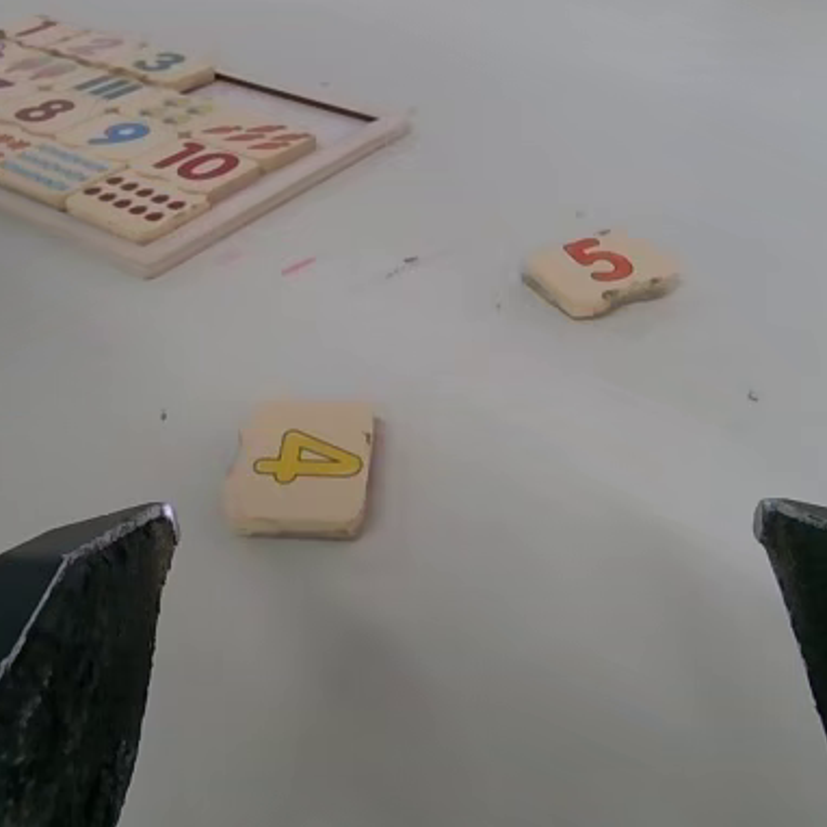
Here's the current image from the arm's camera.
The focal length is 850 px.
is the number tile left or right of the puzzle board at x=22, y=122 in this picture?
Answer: right
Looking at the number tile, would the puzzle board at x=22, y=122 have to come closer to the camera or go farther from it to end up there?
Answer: closer
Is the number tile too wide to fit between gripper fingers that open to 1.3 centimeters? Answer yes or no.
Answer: Yes.
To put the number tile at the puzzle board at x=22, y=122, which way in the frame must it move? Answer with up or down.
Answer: up
